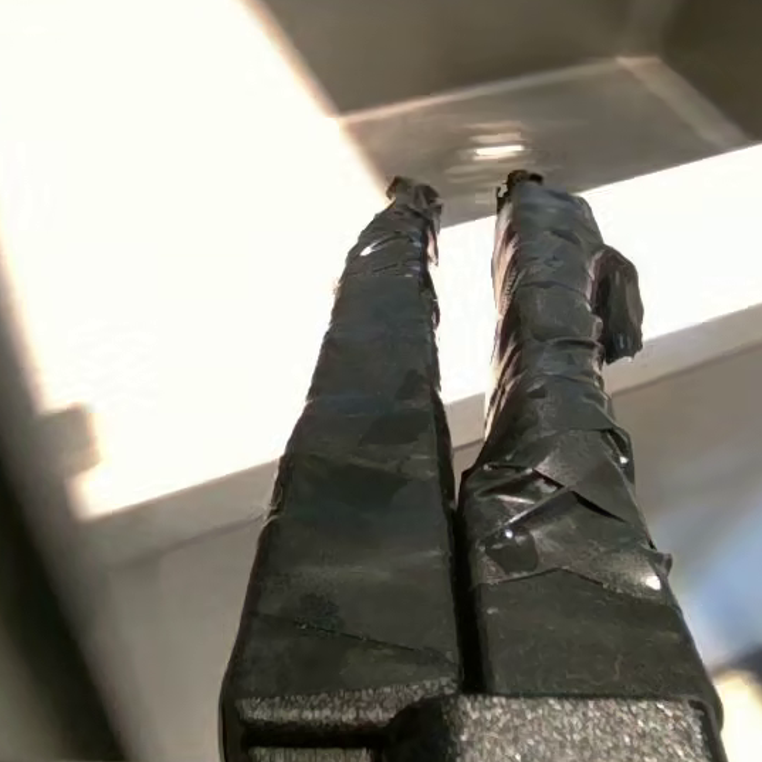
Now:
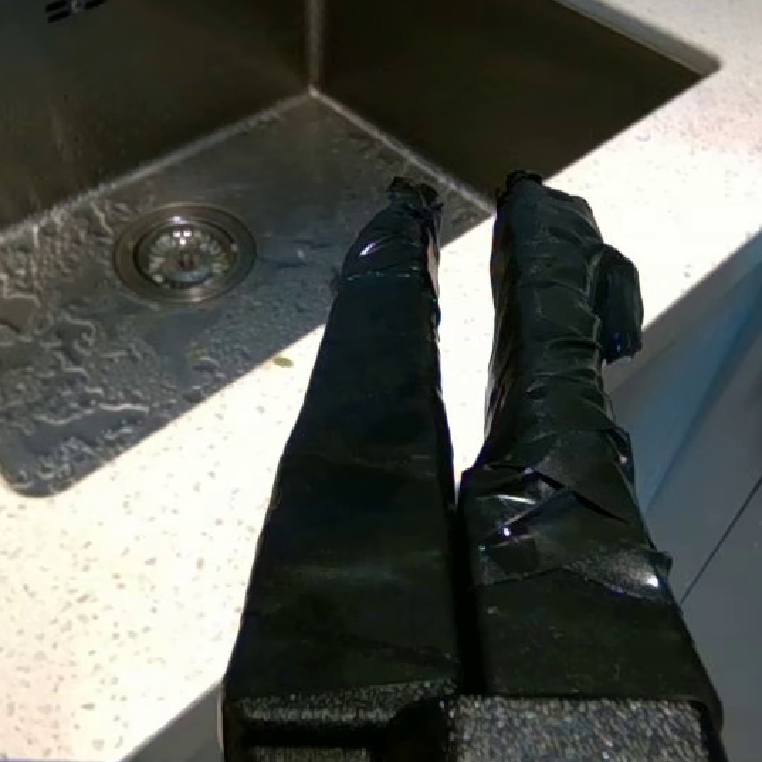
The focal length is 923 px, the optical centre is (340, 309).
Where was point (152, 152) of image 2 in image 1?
[478, 78]
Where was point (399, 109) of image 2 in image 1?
[710, 82]
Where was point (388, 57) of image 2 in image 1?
[711, 30]
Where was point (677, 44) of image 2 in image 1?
out of view
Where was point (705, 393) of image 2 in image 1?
out of view
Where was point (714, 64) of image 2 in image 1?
out of view
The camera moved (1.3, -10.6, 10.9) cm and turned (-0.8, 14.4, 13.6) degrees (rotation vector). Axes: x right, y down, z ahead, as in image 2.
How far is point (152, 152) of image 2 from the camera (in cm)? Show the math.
In image 1: (478, 78)
Lens distortion: small
Corrected for the turn = (478, 78) rotated by (0.8, -14.4, -13.6) degrees = (187, 65)
Shift in y = 65 − 152 = -87 px
Pixels from centre = 65 − 309 = -244 px
Depth = (focal length × move down − pixels from centre × move ahead) / shift = (923 × (-10.6) − (-244) × 10.9) / (-87) = (-9783.8 − (-2659.6)) / (-87) = -7124.2 / (-87) = 81.9 cm
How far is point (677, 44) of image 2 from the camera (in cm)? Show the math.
In image 1: out of view, so can't triangulate
Depth ≈ 61.1 cm
